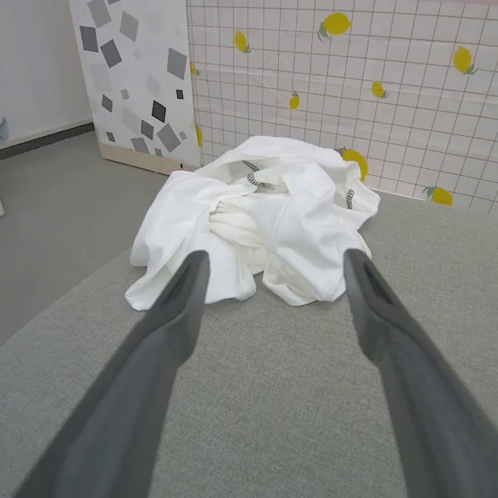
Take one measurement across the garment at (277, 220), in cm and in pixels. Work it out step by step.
Physical span ≈ 24.3 cm
Opposite edges: (142, 224), (367, 218)
Apparent span = √((367 - 142)² + (224 - 218)²) = 225 px
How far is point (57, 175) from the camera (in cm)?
147.8
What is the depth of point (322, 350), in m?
0.263
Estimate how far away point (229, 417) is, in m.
0.223
